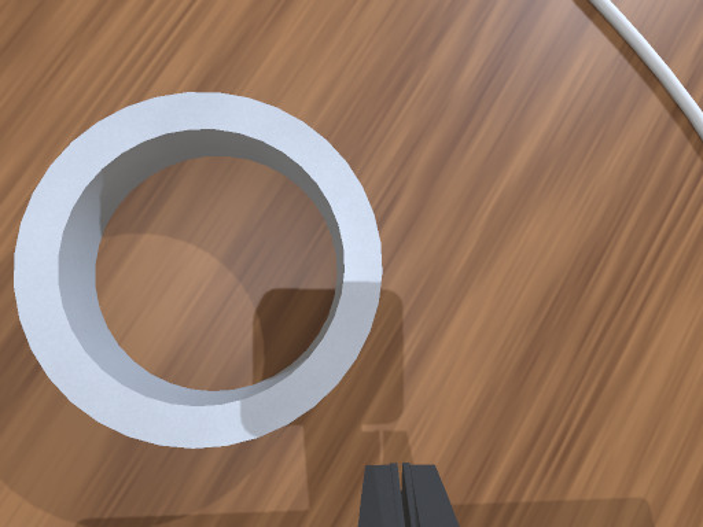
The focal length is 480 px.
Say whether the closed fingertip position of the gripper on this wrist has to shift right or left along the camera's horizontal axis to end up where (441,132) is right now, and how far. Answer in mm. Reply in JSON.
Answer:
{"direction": "right", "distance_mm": 21}

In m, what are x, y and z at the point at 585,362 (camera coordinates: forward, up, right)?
(0.167, -0.034, 0.081)

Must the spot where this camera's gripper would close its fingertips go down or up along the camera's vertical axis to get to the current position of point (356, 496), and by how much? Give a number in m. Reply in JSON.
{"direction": "down", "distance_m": 0.025}

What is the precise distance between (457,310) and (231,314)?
75 mm

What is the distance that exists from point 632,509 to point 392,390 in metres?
0.09

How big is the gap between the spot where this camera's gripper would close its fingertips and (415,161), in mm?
104

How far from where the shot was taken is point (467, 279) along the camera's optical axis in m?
0.16

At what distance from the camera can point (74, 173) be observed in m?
0.13

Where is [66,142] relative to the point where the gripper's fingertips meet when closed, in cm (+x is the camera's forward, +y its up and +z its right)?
(4.6, 8.8, -10.1)

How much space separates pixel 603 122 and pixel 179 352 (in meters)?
0.17

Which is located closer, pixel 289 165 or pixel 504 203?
pixel 289 165

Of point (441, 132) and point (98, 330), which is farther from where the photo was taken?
point (441, 132)

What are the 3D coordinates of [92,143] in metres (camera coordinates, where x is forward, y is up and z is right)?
(0.131, 0.033, -0.070)

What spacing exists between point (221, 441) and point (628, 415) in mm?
136

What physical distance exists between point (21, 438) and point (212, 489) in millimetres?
58

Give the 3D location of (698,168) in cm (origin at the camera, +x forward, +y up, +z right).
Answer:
(17.9, 3.6, 12.9)

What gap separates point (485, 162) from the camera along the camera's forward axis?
0.17m

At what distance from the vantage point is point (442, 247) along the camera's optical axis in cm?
16.4

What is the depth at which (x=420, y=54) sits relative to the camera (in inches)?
6.70

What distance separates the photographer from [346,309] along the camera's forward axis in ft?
0.44

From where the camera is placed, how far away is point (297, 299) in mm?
157

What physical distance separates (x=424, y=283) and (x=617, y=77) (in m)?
0.11

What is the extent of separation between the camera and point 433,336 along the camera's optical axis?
0.16 m

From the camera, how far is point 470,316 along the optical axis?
0.16m
